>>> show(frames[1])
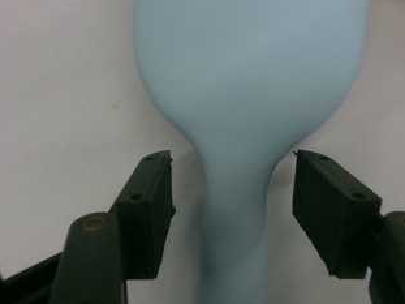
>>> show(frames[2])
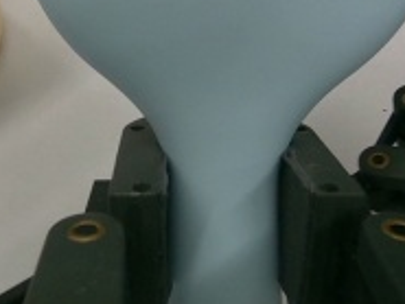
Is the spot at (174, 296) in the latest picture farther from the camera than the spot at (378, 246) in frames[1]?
Yes.
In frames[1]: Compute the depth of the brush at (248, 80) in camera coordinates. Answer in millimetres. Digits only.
78
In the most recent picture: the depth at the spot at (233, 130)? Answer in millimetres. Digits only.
80
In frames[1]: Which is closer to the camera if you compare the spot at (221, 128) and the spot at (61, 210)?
spot at (221, 128)
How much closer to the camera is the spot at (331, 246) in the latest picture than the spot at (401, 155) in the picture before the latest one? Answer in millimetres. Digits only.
44
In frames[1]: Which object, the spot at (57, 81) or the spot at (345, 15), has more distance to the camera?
spot at (57, 81)
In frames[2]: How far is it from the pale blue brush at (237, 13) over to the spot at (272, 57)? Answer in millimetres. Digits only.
9
